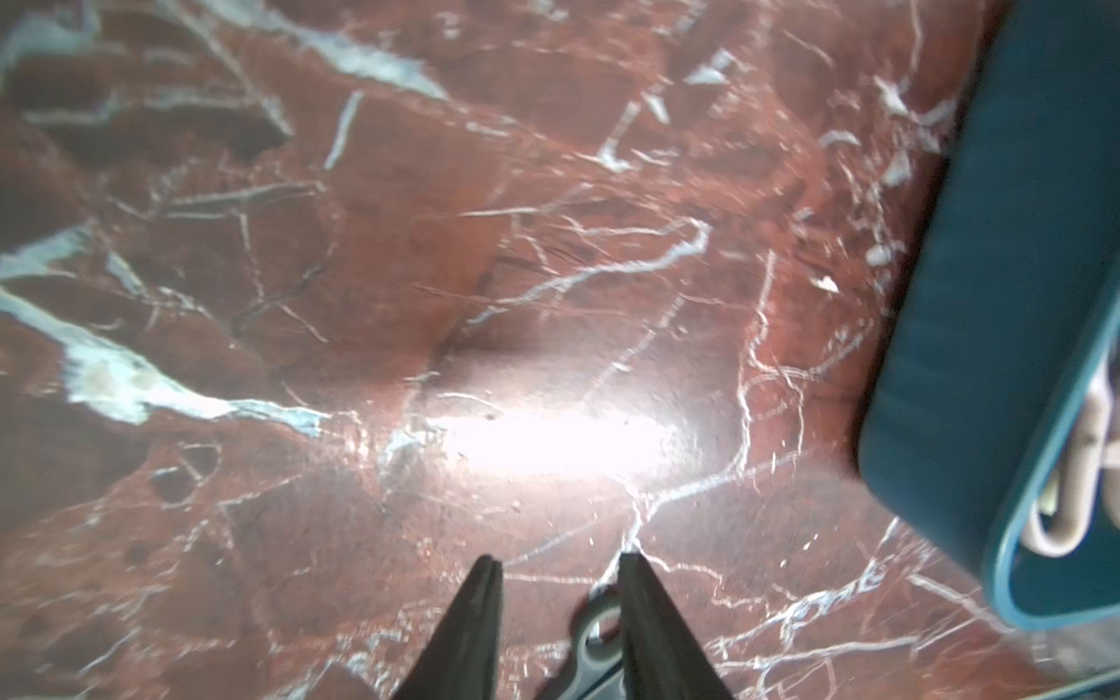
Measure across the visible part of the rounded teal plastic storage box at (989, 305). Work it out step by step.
True size ≈ 18.8 cm
Opposite edges: (989, 56), (989, 602)
Size in the image = 602 - 56 = 546 px
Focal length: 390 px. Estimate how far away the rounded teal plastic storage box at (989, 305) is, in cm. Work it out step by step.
Depth = focal length * true size / size in the image = 390 * 18.8 / 546 = 13.4 cm
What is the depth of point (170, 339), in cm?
11.3
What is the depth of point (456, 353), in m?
0.135
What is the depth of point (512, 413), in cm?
14.6
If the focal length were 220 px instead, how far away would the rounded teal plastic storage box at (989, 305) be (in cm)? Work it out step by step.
Depth = focal length * true size / size in the image = 220 * 18.8 / 546 = 7.6 cm
